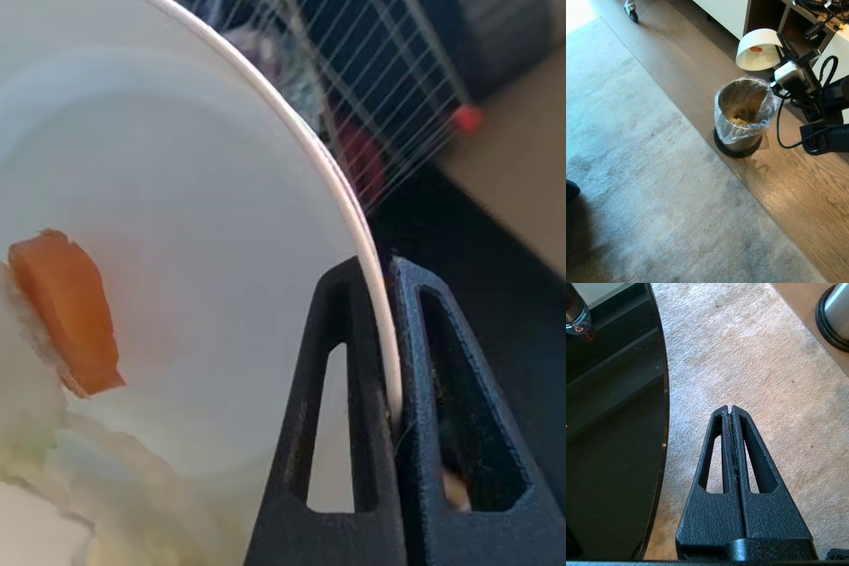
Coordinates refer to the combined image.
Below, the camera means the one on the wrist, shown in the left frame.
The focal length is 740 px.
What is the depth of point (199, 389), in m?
0.16
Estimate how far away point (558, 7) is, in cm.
107.9
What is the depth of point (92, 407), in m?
0.17
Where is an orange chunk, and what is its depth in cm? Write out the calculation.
Position in the image: (66, 309)
Opposite edges: (36, 235), (113, 386)
Size in pixels = √((113 − 36)² + (386 − 235)²) = 169 px
True size ≈ 3.7 cm
Distance from the camera = focal length × true size ÷ size in pixels = 740 × 3.7 ÷ 169 = 16.2 cm
